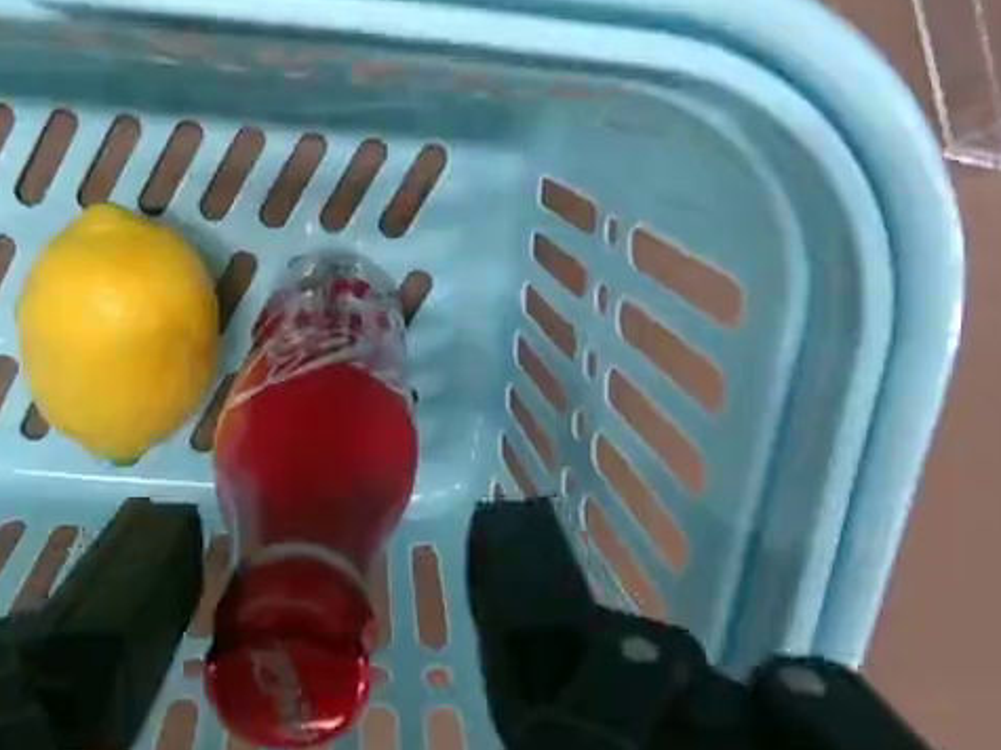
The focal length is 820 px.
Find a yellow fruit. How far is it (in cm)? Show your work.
Pixel: (116, 308)
Edges: (55, 425), (180, 237)
Size in the image = sqrt((180 - 55)**2 + (425 - 237)**2) = 226 px
True size ~ 7.4 cm
Distance from the camera = focal length * true size / size in the image = 820 * 7.4 / 226 = 26.8 cm
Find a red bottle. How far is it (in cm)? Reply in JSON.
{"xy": [317, 441], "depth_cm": 18.1}
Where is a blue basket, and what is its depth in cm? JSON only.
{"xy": [654, 192], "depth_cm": 18.9}
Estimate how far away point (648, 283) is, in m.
0.20
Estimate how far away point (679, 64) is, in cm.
11.8
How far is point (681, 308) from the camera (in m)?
0.18
